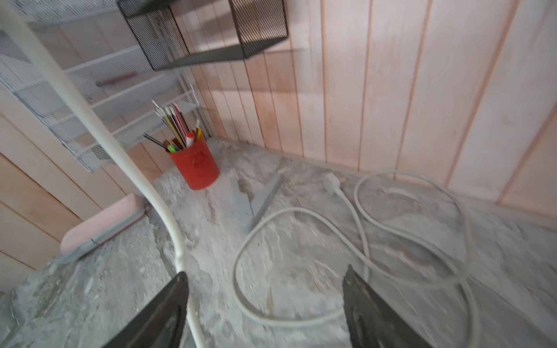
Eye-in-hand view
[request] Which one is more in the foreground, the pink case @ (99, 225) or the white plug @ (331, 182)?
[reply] The white plug.
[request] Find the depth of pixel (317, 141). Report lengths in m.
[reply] 0.469 metres.
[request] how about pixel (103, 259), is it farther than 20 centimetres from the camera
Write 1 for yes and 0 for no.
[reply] 1
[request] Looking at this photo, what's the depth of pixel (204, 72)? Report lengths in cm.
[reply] 59.5 centimetres.
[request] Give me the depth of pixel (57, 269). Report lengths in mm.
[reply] 436 millimetres.
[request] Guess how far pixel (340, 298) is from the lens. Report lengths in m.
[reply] 0.257 metres.
